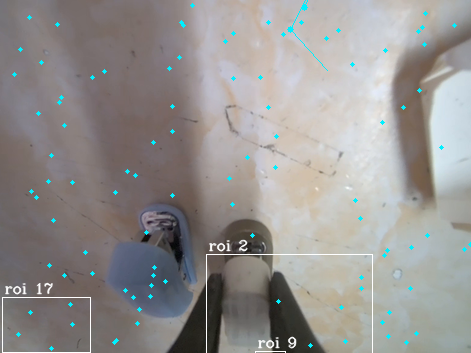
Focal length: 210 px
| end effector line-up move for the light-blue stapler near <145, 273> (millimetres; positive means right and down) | (-43, -10) |
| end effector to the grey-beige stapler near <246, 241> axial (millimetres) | 20 |
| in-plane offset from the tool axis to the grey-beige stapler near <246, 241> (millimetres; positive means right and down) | (1, -7) |
